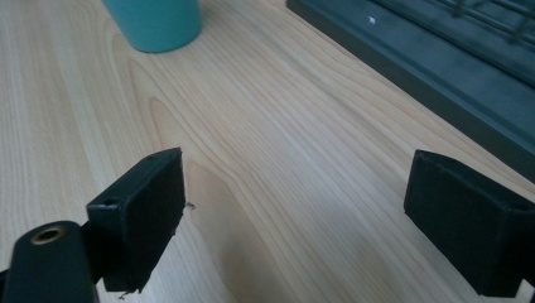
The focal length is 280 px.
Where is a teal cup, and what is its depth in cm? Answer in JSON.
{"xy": [158, 23], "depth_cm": 18.5}
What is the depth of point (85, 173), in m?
0.15
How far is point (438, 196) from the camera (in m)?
0.08
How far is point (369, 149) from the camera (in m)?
0.14
